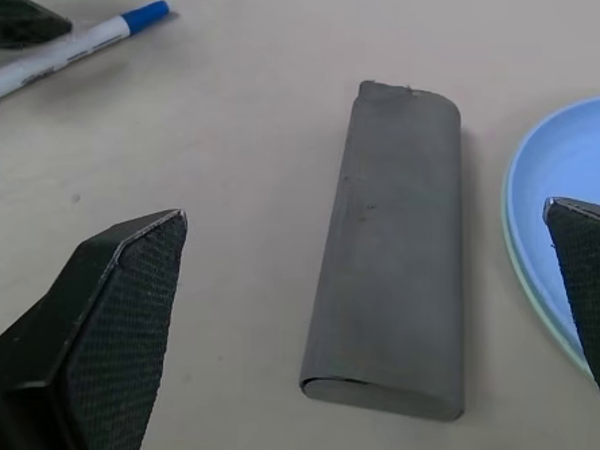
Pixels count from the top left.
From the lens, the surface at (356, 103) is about 0.275 m away.
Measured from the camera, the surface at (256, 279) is 0.242 m away.
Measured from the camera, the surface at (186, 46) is 0.337 m away.
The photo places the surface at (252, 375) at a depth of 0.217 m.
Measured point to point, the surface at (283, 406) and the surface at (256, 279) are 0.057 m apart.
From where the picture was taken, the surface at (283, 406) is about 0.210 m away.
